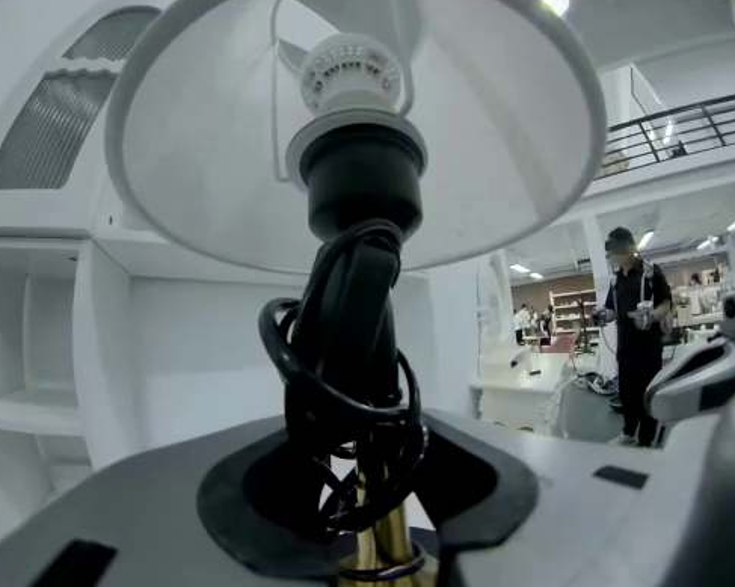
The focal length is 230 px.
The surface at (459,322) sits 123 centimetres from the camera.
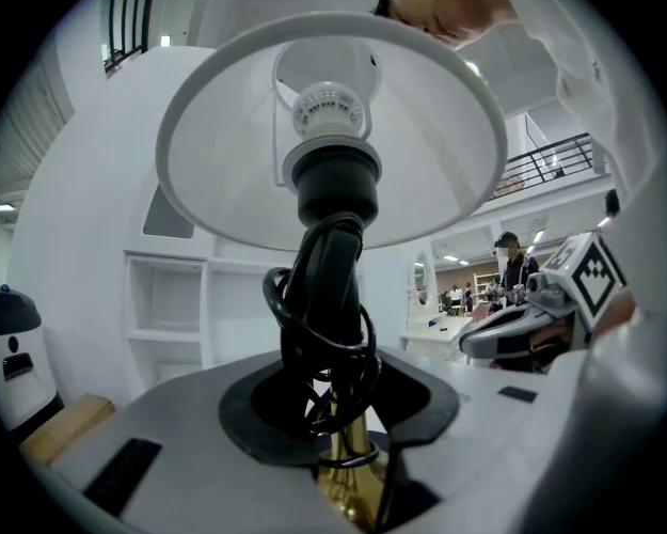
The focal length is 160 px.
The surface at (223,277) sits 68 centimetres from the camera.
